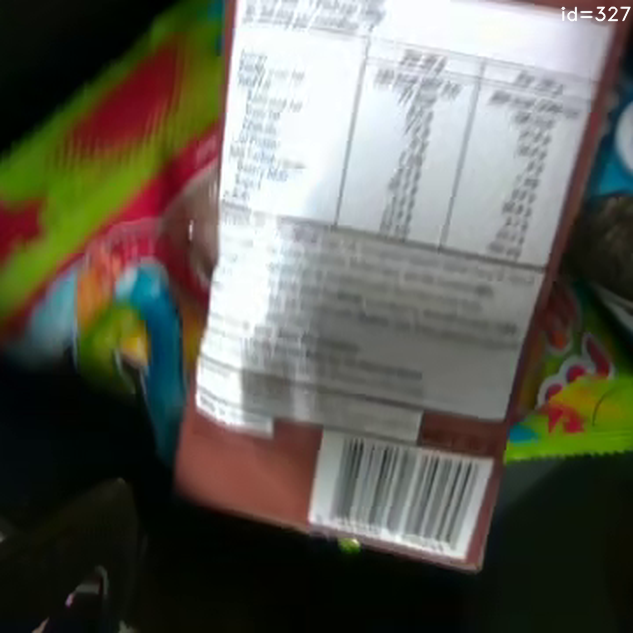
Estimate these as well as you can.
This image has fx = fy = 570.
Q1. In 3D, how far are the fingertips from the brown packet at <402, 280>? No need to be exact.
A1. about 2 in

